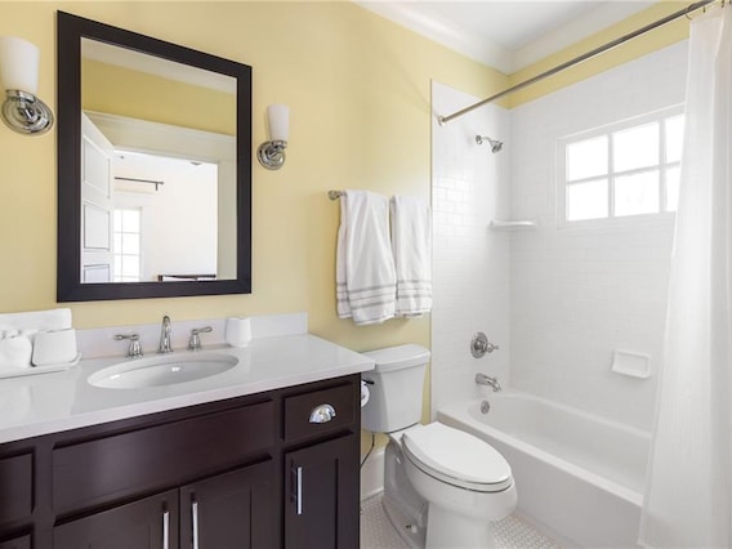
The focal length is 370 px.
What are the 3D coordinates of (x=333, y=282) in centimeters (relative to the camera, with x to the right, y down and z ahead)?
(-17, 4, 184)

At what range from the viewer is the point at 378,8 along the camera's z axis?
196cm

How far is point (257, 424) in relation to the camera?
1052 mm

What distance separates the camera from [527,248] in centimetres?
253

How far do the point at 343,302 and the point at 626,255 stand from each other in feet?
5.21

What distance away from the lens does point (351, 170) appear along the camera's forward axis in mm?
1892

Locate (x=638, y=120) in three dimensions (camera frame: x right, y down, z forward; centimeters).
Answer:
(147, -84, 206)

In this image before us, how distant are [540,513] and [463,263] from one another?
1351 millimetres

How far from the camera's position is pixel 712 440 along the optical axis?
124cm

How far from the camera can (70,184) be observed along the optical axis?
1.22m

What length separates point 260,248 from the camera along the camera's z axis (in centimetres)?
162

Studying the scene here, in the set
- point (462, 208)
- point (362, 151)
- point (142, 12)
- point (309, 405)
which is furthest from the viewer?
point (462, 208)

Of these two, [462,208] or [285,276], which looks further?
[462,208]

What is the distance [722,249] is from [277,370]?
148 centimetres

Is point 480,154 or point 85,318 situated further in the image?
point 480,154

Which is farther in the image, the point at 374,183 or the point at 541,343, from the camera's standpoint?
the point at 541,343

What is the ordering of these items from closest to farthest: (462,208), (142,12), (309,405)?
(309,405) < (142,12) < (462,208)

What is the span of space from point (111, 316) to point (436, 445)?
138cm

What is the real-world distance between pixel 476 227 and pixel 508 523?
5.40 ft

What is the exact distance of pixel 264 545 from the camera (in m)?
1.08

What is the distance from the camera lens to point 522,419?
2.44 m

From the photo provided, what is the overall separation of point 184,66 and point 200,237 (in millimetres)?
693

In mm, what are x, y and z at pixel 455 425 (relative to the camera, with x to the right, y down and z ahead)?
(500, 853, 2089)
